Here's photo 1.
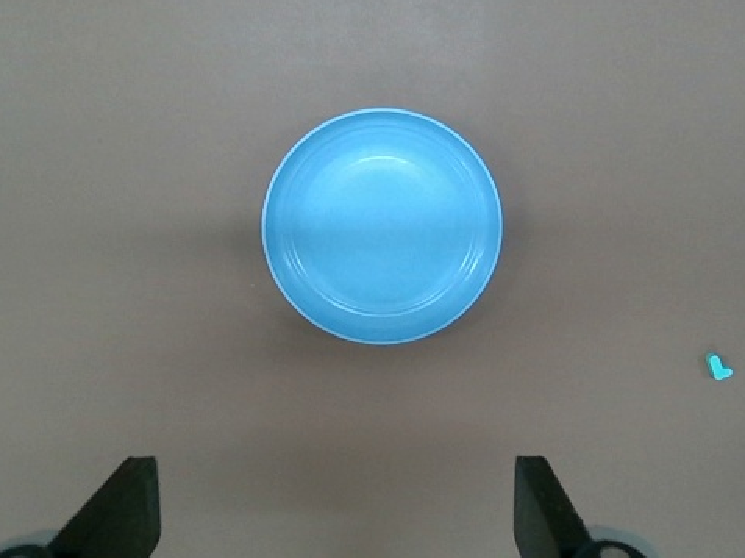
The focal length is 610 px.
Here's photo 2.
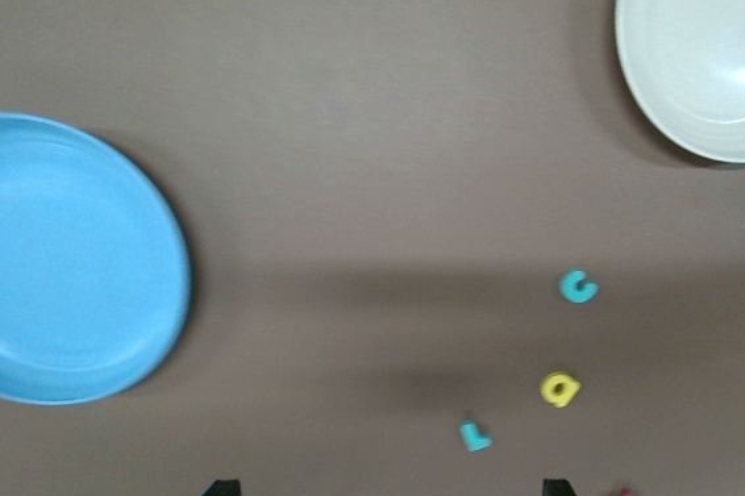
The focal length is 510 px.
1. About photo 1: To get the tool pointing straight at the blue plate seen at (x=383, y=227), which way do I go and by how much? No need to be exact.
The horizontal and vertical correction to target the blue plate seen at (x=383, y=227) is 2 centimeters right and 4 centimeters up.
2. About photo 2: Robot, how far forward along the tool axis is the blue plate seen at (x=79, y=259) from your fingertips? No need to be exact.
Ignoring sideways offset, the blue plate seen at (x=79, y=259) is ahead of the fingertips along the gripper's axis by 21 centimeters.
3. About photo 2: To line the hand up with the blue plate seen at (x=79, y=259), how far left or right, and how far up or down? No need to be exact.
Before approaching the blue plate seen at (x=79, y=259), the arm must first move 24 centimeters left and 7 centimeters up.
